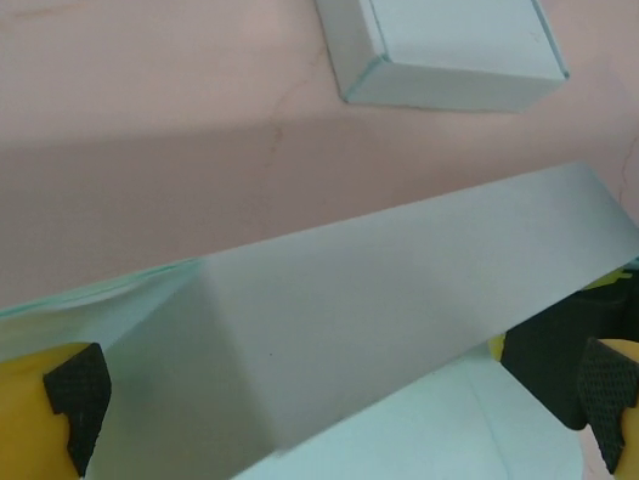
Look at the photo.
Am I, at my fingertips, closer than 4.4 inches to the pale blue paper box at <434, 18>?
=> no
